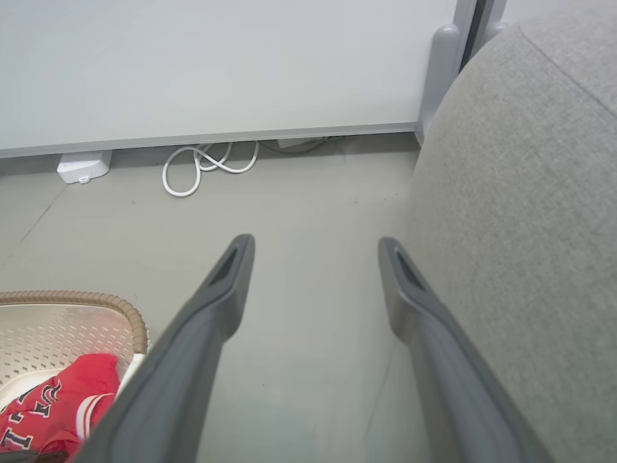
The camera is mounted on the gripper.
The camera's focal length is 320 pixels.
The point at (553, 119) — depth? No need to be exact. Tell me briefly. Depth: 14 centimetres.
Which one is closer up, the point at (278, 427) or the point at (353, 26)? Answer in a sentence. The point at (278, 427) is closer.
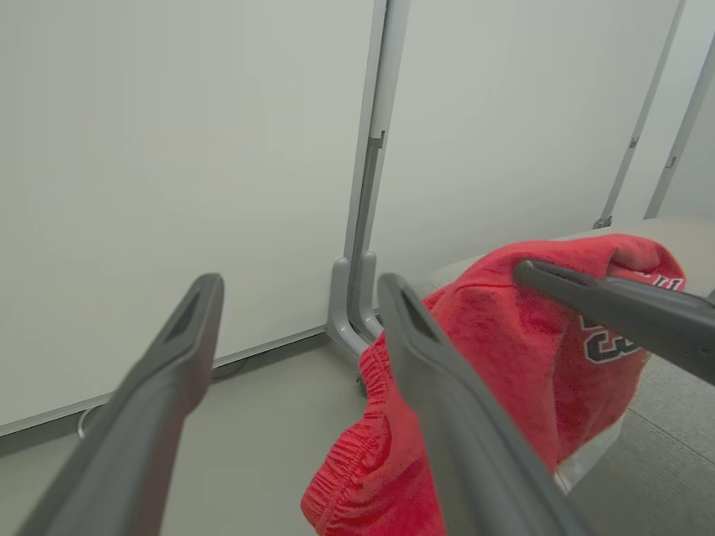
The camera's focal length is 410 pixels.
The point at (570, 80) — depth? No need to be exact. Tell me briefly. Depth: 106 centimetres.
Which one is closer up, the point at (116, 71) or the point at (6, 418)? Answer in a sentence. The point at (116, 71) is closer.
